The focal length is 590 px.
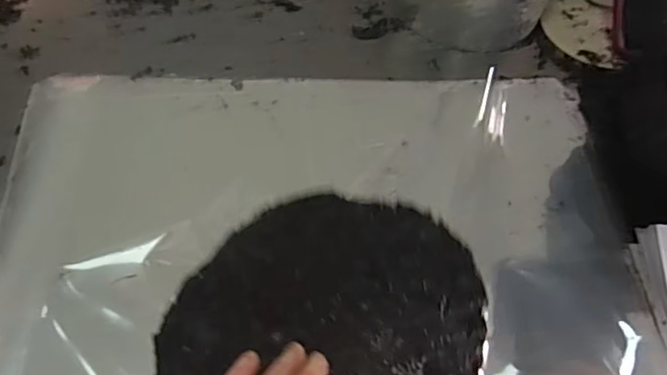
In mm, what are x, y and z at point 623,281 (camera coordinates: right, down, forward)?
(254, 83, 518)

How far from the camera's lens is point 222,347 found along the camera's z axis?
346mm

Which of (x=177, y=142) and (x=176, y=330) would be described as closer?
(x=176, y=330)

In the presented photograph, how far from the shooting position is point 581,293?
0.494m

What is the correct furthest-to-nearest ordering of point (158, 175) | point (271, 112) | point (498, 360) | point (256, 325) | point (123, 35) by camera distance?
point (123, 35)
point (271, 112)
point (158, 175)
point (498, 360)
point (256, 325)

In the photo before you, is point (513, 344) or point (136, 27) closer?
point (513, 344)

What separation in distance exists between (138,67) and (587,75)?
0.496 m

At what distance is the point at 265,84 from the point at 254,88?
12 mm

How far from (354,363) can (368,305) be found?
0.124 ft

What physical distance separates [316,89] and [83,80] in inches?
9.22

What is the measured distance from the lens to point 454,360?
310 millimetres

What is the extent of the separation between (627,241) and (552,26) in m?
0.296

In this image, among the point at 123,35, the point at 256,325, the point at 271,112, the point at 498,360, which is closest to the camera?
the point at 256,325

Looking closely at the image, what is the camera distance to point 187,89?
0.596m

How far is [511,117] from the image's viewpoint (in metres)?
0.614

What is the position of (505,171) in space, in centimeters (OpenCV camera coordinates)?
(16.4, -1.4, 56.7)

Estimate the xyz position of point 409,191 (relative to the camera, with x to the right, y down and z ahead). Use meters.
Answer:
(0.067, 0.004, 0.526)

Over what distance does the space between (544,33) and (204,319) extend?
1.804 feet

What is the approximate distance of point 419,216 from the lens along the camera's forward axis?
0.387 metres

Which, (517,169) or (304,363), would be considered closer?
(304,363)

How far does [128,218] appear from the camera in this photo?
50.5 centimetres

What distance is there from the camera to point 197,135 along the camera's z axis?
1.860 feet

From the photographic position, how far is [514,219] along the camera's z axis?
21.22 inches
